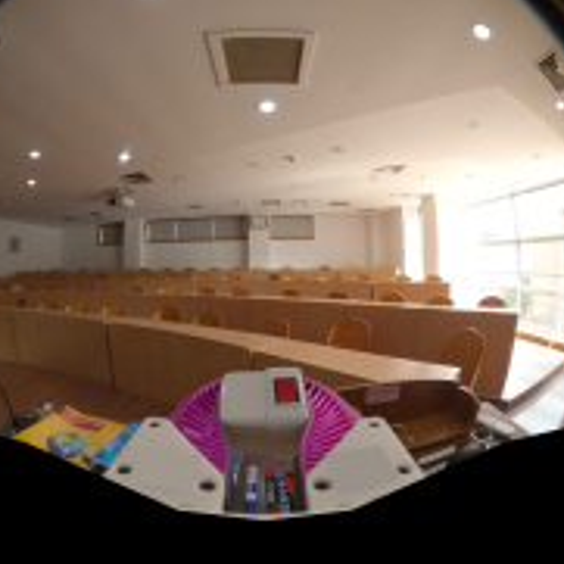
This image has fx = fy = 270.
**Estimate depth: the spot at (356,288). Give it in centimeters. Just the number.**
365.5

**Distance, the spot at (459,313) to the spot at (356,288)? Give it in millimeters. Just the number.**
1745

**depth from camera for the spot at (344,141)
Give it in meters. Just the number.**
2.352

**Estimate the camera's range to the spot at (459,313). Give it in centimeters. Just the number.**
200.5

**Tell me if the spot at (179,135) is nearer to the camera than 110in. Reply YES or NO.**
YES

